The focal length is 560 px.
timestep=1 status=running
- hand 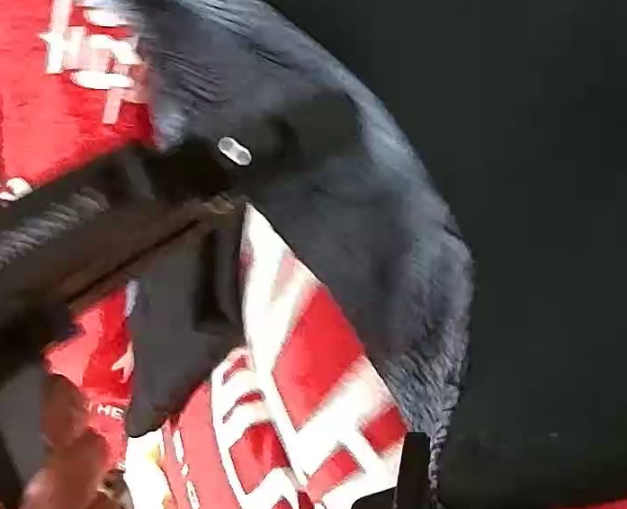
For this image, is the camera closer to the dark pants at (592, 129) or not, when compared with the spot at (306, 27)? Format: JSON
{"result": true}

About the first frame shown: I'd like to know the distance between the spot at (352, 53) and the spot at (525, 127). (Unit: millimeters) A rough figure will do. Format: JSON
{"result_mm": 53}

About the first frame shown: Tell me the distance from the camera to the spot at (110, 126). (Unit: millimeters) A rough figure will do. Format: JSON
{"result_mm": 521}

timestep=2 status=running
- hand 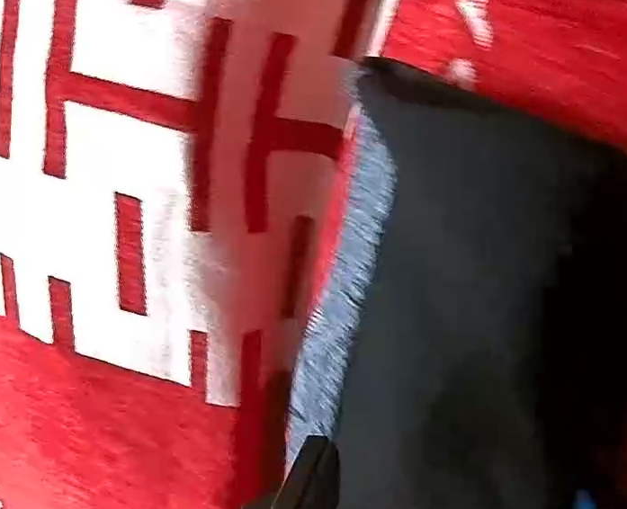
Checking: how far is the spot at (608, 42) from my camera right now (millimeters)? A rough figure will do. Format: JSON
{"result_mm": 114}

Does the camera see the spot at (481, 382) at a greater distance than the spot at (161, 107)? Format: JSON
{"result": false}

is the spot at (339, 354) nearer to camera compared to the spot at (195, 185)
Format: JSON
{"result": true}

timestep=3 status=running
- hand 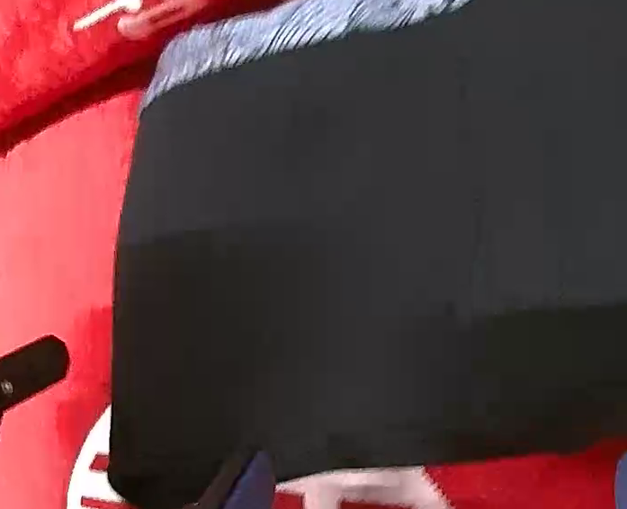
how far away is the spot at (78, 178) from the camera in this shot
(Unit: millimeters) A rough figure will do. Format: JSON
{"result_mm": 424}

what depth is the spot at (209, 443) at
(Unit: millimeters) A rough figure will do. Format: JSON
{"result_mm": 189}

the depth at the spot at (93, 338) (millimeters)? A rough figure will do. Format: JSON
{"result_mm": 368}

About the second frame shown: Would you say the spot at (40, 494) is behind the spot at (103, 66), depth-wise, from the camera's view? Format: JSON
{"result": true}

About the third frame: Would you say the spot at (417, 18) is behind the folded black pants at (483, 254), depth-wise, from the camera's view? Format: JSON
{"result": true}

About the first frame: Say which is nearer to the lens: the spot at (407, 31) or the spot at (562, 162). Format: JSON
{"result": "spot at (562, 162)"}

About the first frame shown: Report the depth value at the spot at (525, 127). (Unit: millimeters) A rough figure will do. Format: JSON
{"result_mm": 111}

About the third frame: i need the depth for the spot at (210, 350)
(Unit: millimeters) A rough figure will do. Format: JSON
{"result_mm": 198}

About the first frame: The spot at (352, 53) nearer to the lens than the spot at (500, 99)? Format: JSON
{"result": false}

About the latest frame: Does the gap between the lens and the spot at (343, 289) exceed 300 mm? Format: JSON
{"result": false}

